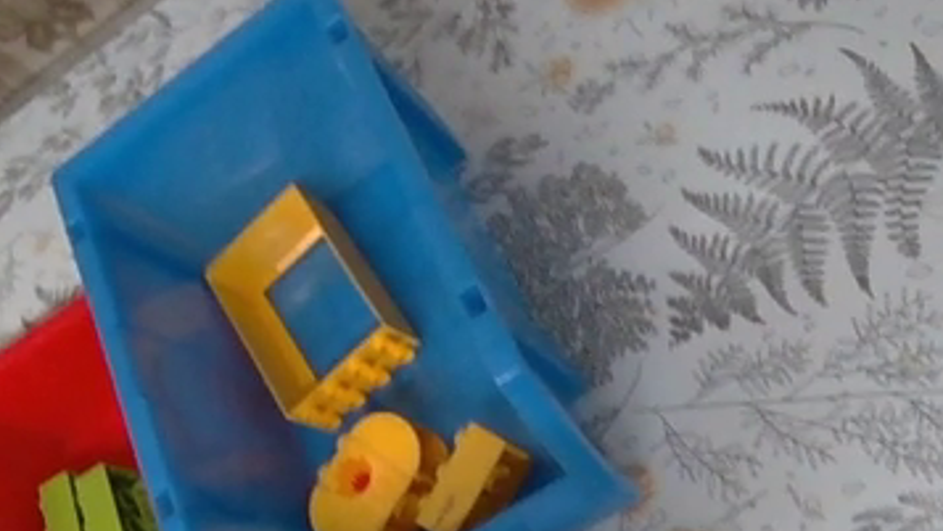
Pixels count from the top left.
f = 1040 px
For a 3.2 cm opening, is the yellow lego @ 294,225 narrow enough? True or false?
False.
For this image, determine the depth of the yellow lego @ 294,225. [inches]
About 19.9 in from the camera.
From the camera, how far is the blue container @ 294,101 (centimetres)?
The camera is 45.9 cm from the blue container @ 294,101.
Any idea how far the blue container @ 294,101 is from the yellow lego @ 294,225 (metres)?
Approximately 0.066 m.
